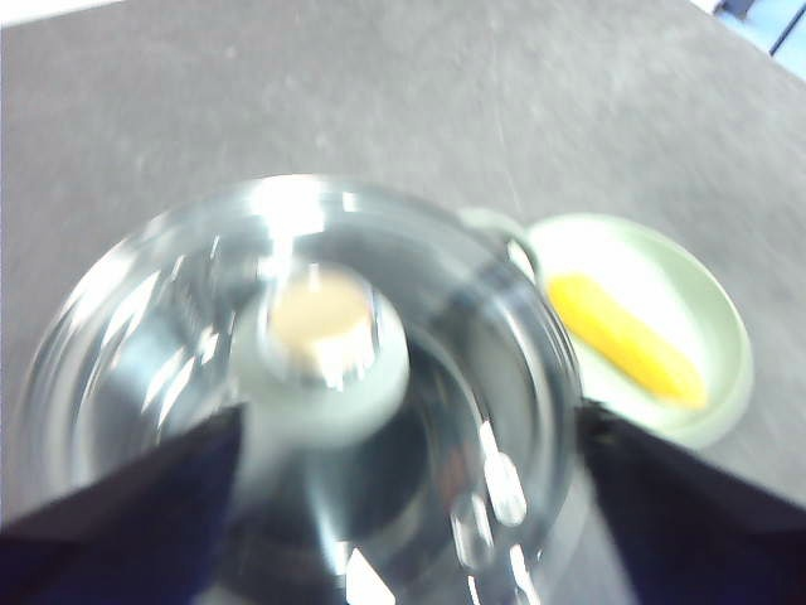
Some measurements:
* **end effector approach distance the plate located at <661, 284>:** 34.4 centimetres
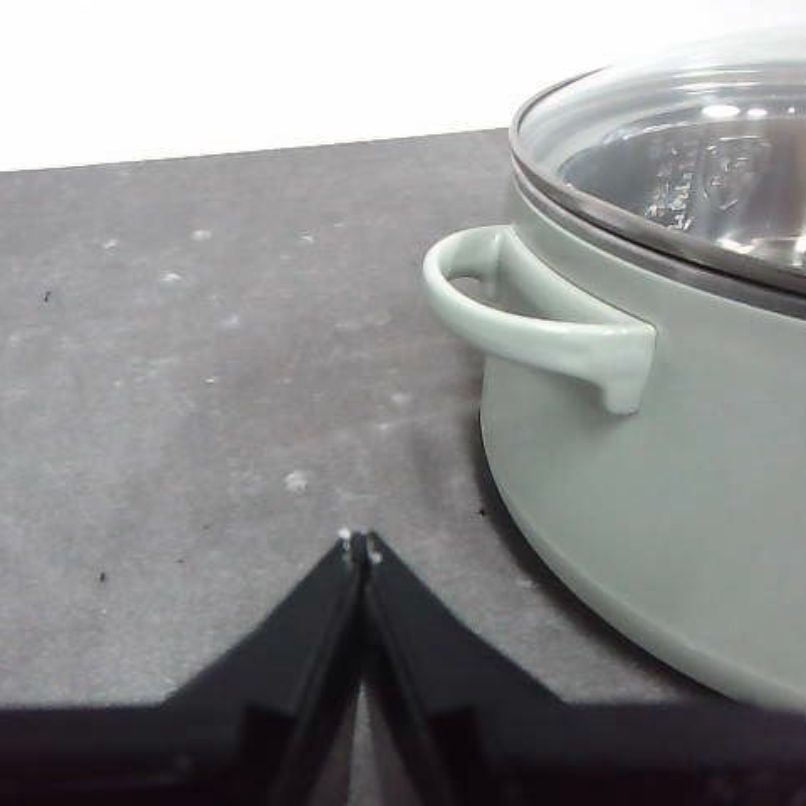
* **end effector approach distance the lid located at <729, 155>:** 21.2 centimetres
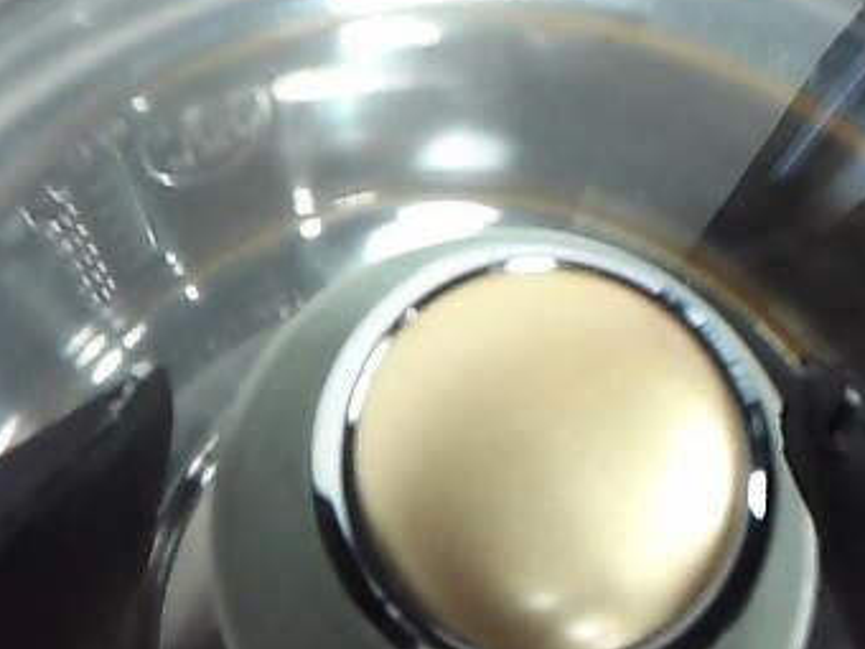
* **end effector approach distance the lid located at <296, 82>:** 9.7 centimetres
